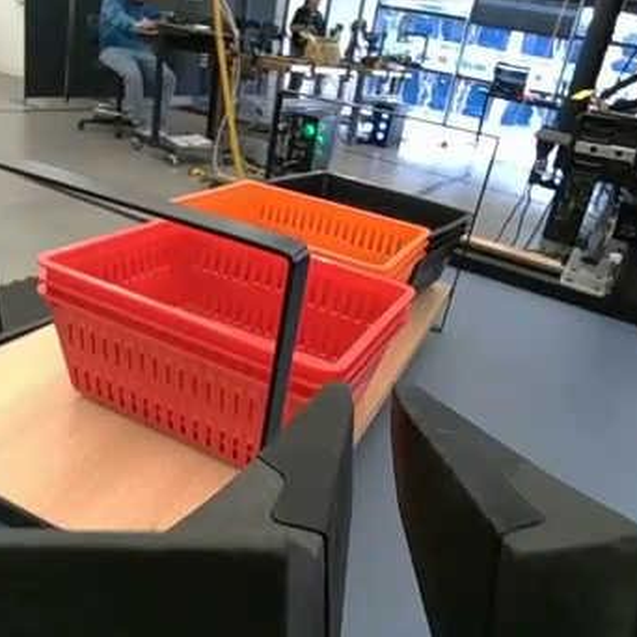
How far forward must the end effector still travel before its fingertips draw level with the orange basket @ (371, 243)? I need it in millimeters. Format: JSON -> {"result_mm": 332}
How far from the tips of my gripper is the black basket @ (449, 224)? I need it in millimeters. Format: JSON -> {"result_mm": 402}
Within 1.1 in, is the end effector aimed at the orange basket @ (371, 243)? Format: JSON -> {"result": false}
